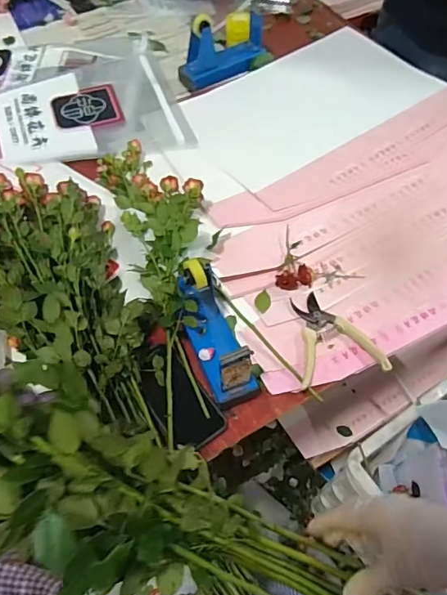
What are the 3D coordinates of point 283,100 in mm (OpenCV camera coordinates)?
(123, -406, 993)

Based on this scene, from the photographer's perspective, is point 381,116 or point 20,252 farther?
point 381,116

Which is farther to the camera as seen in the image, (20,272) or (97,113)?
(97,113)

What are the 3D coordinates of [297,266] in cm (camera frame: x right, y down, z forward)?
(11.9, -4.7, 75.1)

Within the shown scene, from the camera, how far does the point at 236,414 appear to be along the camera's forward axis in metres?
0.638

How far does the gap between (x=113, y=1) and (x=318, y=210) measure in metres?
0.904

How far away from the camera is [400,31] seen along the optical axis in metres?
1.229

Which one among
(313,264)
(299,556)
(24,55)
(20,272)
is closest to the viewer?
(299,556)

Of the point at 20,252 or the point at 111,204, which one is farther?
the point at 111,204

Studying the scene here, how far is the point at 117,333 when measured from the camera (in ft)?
2.031

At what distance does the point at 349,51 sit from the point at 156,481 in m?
1.080

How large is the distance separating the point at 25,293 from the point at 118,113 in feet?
1.670

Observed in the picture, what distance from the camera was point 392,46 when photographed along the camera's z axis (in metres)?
1.269

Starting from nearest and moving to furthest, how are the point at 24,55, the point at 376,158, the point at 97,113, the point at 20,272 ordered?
the point at 20,272 → the point at 376,158 → the point at 97,113 → the point at 24,55

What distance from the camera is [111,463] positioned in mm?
313

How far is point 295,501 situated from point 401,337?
802 mm

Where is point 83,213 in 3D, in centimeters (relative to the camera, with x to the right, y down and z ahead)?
(-22.8, -13.1, 74.0)

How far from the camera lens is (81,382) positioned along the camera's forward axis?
0.618 metres

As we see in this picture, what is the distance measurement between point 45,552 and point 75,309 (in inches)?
17.20

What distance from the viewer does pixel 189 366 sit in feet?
2.195

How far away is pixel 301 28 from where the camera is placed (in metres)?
1.235

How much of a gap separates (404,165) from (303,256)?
0.301 meters

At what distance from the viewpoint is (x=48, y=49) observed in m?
1.130
